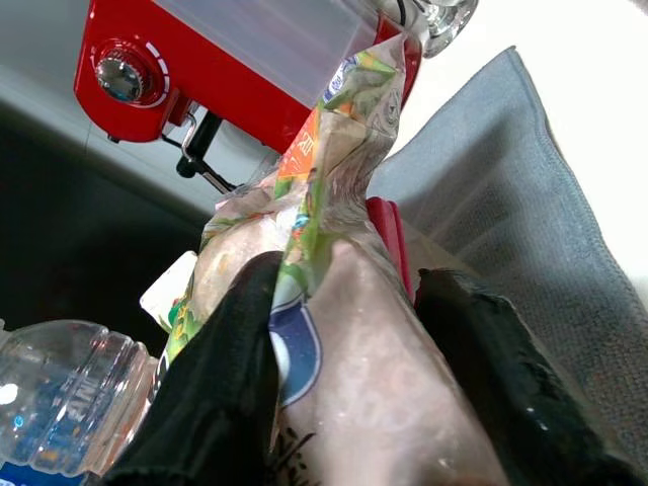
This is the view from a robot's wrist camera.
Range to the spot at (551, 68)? About 20.8 cm from the camera.
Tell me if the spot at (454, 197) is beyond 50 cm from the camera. no
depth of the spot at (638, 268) I'd say 12.2 cm.
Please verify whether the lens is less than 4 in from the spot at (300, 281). yes
